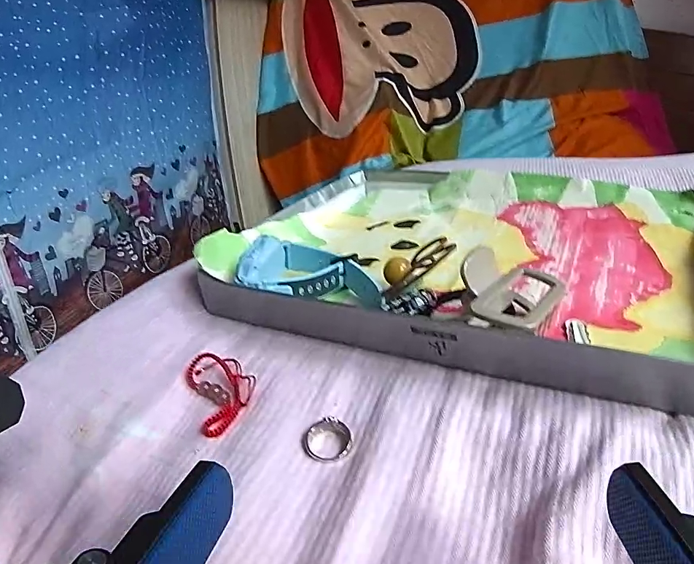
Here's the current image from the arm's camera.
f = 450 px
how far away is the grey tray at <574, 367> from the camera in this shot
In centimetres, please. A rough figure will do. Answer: ~18cm
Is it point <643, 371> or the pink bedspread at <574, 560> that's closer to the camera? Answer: The pink bedspread at <574, 560>
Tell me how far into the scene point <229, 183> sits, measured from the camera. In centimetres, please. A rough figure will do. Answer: ~138cm
